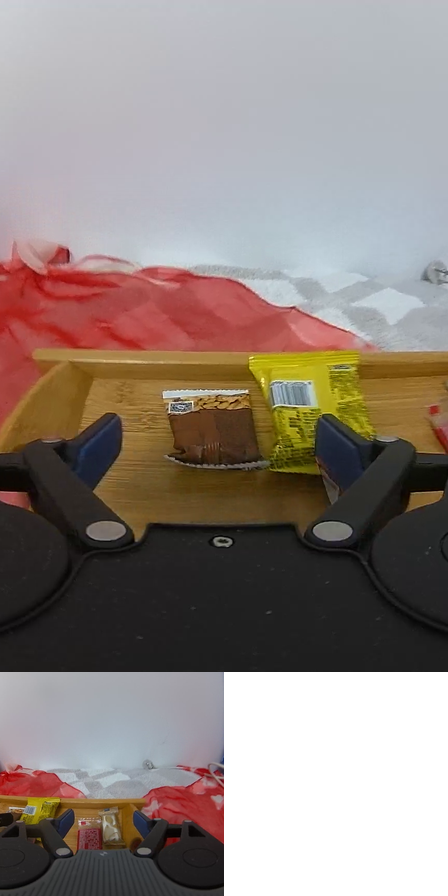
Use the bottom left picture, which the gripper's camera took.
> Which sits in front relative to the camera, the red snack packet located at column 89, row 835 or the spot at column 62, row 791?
It looks like the red snack packet located at column 89, row 835 is nearer.
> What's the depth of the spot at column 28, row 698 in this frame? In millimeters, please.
Roughly 321 millimeters from the viewpoint.
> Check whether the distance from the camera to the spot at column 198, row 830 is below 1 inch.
No
